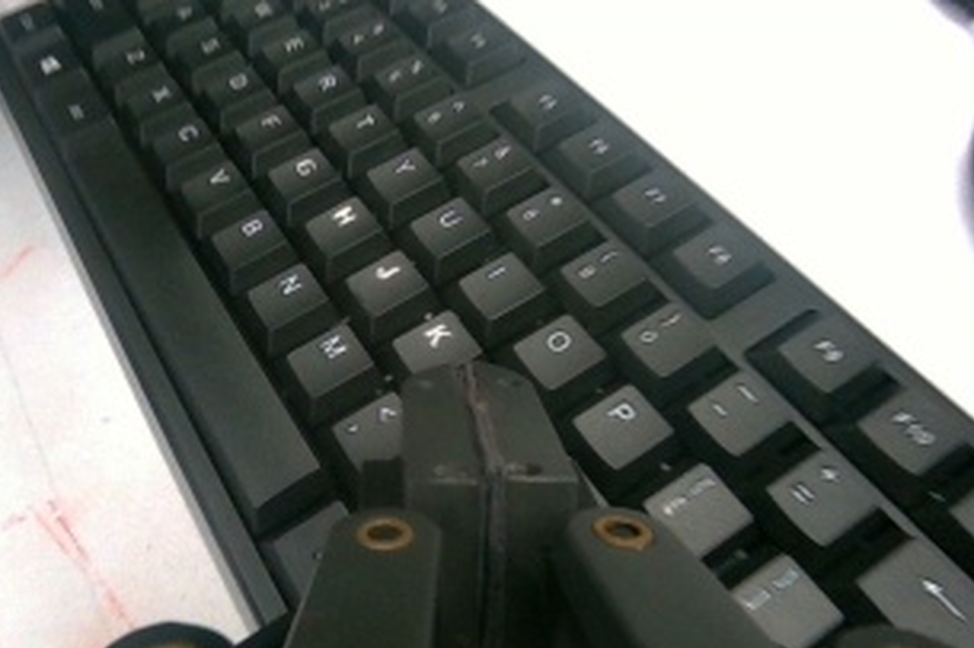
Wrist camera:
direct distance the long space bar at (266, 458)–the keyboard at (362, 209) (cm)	6
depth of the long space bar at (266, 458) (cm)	13
